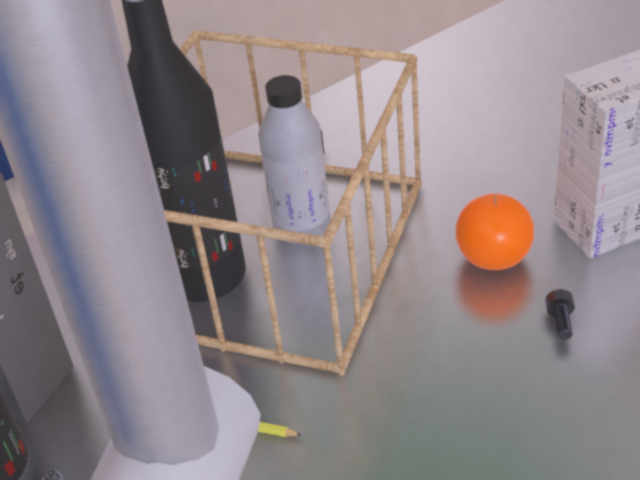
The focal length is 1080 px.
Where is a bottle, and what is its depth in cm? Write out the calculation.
Location: (293, 160)
Opposite edges: (262, 160), (322, 152)
Apparent size = √((322 − 262)² + (160 − 152)²) = 61 px
Physical size ≈ 5.2 cm
Depth = focal length × physical size ÷ apparent size = 1080 × 5.2 ÷ 61 = 92.1 cm
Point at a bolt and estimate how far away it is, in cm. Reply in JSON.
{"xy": [561, 311], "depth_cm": 87.5}
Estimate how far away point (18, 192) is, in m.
2.455
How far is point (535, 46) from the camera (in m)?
1.185
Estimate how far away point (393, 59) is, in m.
0.936
